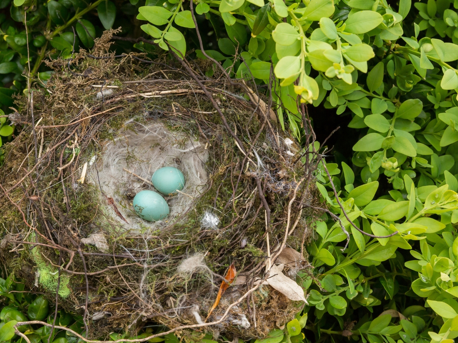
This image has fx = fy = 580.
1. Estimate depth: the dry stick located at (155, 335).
The depth is 10.0 inches.
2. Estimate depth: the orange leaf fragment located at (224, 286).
The depth is 11.2 inches.
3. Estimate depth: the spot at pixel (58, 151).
The depth is 12.5 inches.
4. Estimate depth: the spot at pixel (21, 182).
The depth is 12.0 inches.
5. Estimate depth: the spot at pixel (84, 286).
The depth is 11.3 inches.
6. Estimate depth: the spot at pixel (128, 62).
The depth is 13.1 inches.
